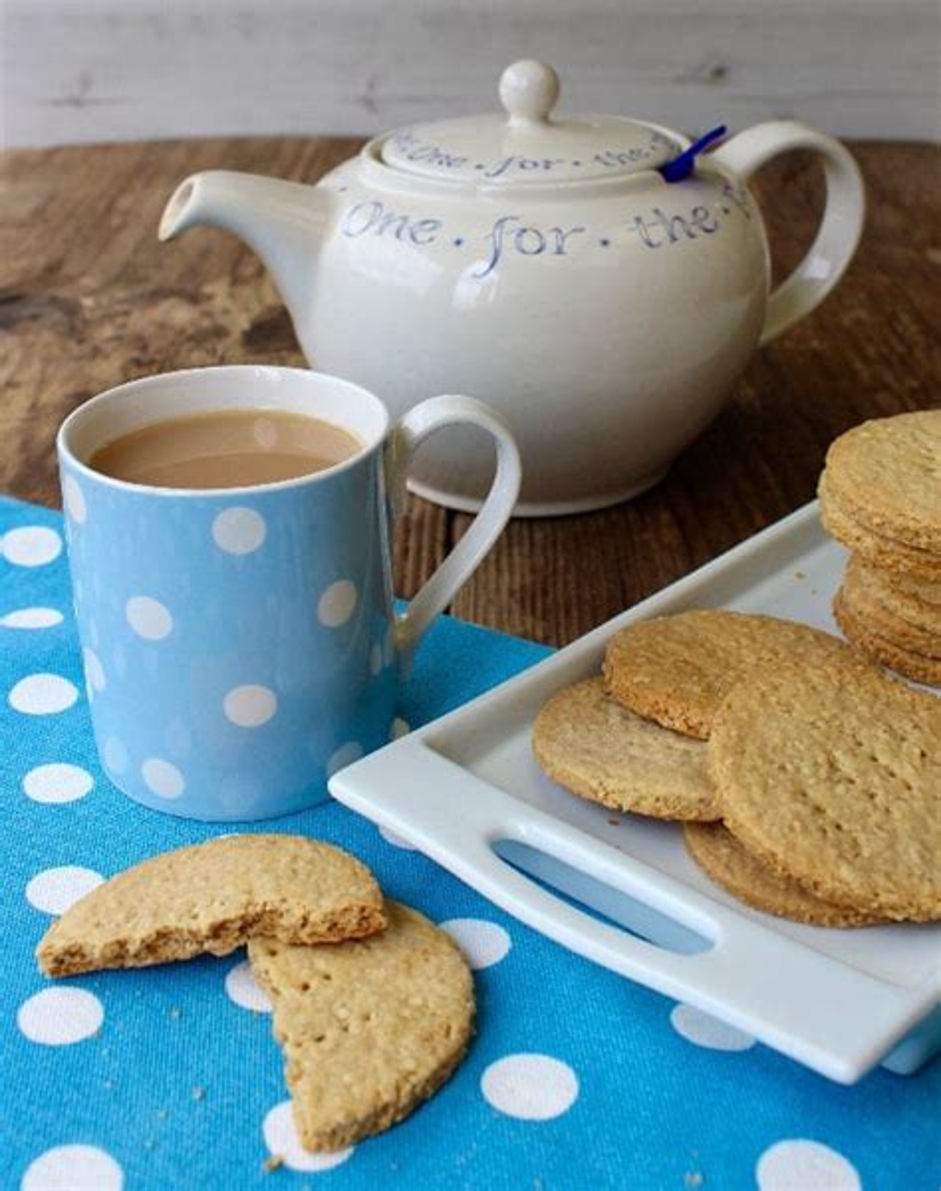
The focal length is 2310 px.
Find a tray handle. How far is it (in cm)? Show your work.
Pixel: (705, 981)
Endpoints: (342, 773), (890, 1041)
Apparent size = √((890 − 342)² + (1041 − 773)²) = 610 px
Real size ≈ 13.6 cm
Depth = focal length × real size ÷ apparent size = 2310 × 13.6 ÷ 610 = 51.5 cm
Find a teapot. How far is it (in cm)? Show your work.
Pixel: (540, 282)
Endpoints: (159, 235), (826, 288)
Apparent size = √((826 − 159)² + (288 − 235)²) = 669 px
Real size ≈ 20.1 cm
Depth = focal length × real size ÷ apparent size = 2310 × 20.1 ÷ 669 = 69.4 cm
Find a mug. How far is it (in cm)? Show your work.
Pixel: (253, 596)
Endpoints: (149, 806), (356, 386)
Apparent size = √((356 − 149)² + (806 − 386)²) = 468 px
Real size ≈ 11.8 cm
Depth = focal length × real size ÷ apparent size = 2310 × 11.8 ÷ 468 = 58.2 cm
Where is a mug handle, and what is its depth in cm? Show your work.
Pixel: (481, 521)
Endpoints: (405, 669), (467, 397)
Apparent size = √((467 − 405)² + (669 − 397)²) = 279 px
Real size ≈ 7.5 cm
Depth = focal length × real size ÷ apparent size = 2310 × 7.5 ÷ 279 = 62.1 cm
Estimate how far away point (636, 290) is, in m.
0.681
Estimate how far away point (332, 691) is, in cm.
59.3
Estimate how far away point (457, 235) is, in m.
0.679
